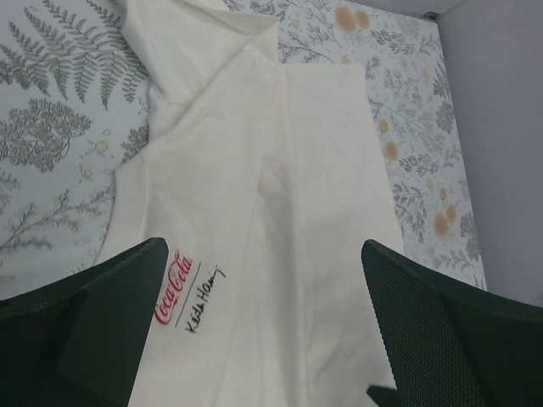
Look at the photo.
Input: The distance from the gripper fingertips to the white cloth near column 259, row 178 is what? I need it in inches.
Output: 9 inches
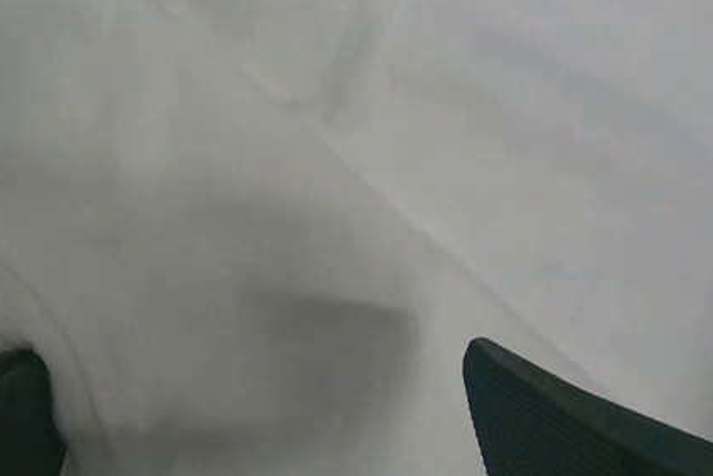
Input: The distance from the gripper fingertips to the white cloth near column 250, row 135 is what? I need it in inches.
Output: 2 inches
